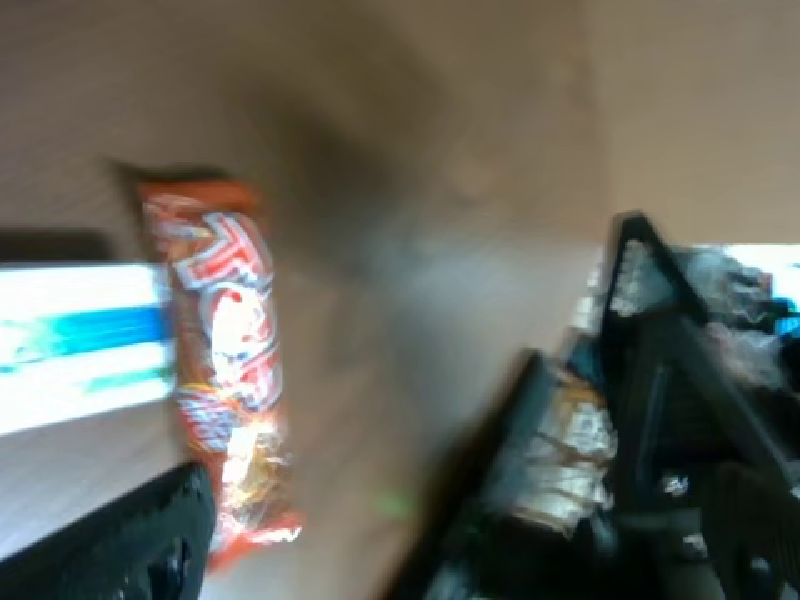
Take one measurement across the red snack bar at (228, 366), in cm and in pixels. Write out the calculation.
Actual span ≈ 17.9 cm
Endpoints: (198, 183), (259, 546)
Span in the image = sqrt((259 - 198)^2 + (546 - 183)^2) = 368 px
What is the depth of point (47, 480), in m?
0.195
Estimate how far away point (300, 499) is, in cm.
29.8
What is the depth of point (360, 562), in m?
0.343
